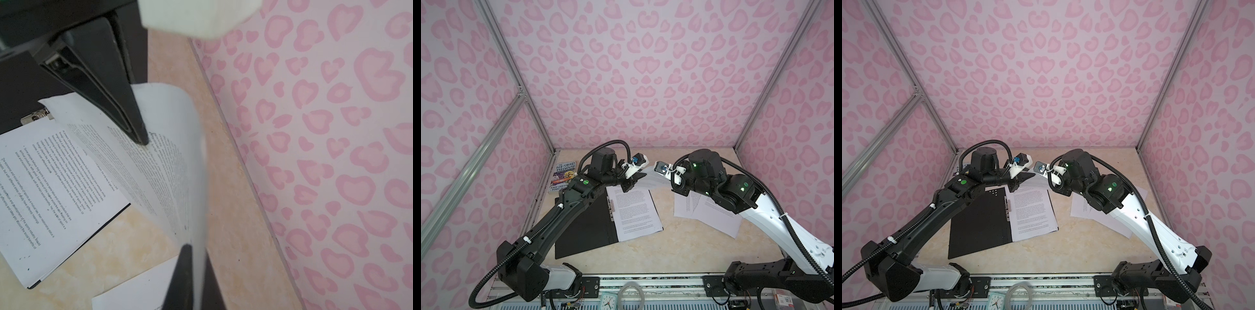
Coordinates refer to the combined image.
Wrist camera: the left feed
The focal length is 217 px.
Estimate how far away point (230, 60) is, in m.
0.65
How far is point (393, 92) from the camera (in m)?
0.41
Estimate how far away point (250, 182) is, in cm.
67.0
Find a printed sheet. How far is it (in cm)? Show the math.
Position in the image: (35, 192)
Opposite edges: (2, 134), (78, 248)
Size in the image = sqrt((78 - 2)**2 + (248 - 134)**2) = 137 px
Physical size ~ 21.3 cm
Distance from the camera = focal length * physical size / size in the image = 217 * 21.3 / 137 = 33.7 cm
